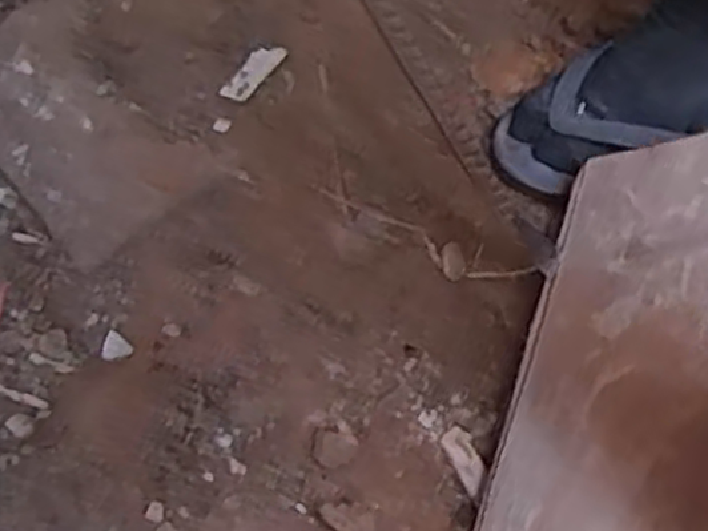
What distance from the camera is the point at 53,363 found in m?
0.66

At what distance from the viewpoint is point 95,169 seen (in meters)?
0.68

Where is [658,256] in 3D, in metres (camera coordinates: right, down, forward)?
(0.195, -0.006, 0.595)

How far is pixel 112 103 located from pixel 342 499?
0.34 metres

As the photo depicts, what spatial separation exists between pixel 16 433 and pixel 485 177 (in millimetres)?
364

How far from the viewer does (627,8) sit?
0.83 meters

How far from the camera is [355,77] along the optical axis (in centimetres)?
73.3

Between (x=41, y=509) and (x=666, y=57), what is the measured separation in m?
0.57

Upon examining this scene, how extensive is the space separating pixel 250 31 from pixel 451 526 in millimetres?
405

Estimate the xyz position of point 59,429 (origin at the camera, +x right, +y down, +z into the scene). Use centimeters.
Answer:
(-20.2, 11.2, 64.6)

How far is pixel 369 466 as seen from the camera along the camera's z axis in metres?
0.65

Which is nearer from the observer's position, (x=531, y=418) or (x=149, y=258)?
(x=531, y=418)

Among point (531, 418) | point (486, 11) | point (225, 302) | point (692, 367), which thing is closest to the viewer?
point (692, 367)

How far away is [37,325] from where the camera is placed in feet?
2.20

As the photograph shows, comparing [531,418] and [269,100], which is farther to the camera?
[269,100]

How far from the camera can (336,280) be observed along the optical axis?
2.292 ft

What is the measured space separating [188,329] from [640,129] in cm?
38.6

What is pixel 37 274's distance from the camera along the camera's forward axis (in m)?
0.68

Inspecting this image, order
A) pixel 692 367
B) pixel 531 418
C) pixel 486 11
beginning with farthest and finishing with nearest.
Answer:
1. pixel 486 11
2. pixel 531 418
3. pixel 692 367

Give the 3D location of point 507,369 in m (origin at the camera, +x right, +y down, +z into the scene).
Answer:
(0.113, 0.076, 0.688)

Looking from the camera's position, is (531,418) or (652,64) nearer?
(531,418)

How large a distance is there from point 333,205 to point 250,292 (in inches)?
3.69

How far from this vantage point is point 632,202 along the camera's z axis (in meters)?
0.63
